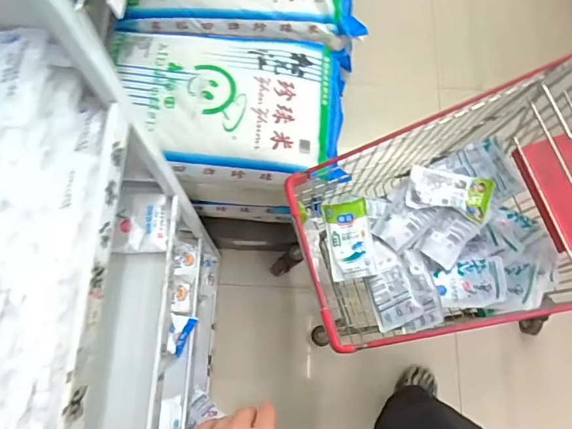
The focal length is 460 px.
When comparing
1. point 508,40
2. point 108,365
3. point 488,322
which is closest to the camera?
point 108,365

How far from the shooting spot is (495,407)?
1410 millimetres

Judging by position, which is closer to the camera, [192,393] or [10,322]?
[10,322]

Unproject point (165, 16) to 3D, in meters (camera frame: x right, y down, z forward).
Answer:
(-0.294, -0.484, 1.112)

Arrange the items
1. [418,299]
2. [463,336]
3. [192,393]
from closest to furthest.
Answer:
[418,299]
[192,393]
[463,336]

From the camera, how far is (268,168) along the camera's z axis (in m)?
1.006

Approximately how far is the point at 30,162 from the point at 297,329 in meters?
1.128

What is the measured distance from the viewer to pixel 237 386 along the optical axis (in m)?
1.427

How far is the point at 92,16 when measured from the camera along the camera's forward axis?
0.684 meters

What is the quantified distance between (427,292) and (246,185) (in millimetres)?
468

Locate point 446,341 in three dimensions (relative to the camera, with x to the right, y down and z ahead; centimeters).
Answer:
(50.1, 39.7, 143.0)

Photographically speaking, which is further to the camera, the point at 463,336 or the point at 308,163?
the point at 463,336

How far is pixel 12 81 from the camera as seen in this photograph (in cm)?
42.8

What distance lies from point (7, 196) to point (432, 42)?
1.800 metres

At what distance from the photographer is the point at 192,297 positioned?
3.598ft

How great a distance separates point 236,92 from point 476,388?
3.750 feet

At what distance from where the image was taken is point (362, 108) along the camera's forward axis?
1.442 m

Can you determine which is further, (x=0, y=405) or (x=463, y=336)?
(x=463, y=336)

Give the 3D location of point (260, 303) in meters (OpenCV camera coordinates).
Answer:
(-0.083, 0.286, 1.473)

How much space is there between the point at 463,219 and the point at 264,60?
59.4 cm

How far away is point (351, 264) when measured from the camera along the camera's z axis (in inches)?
42.25

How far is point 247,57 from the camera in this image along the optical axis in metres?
1.080

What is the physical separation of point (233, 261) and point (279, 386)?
16.32 inches
